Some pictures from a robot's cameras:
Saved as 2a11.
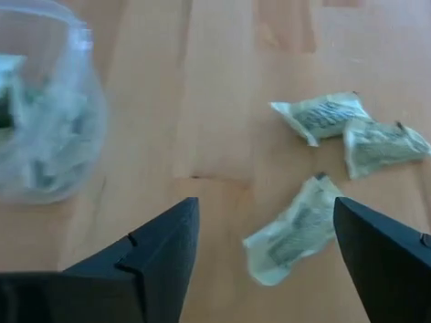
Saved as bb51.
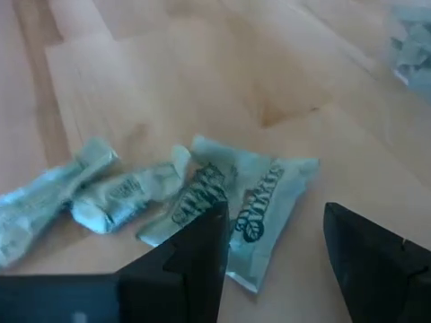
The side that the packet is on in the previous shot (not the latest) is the right.
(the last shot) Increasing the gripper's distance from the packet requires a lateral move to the right.
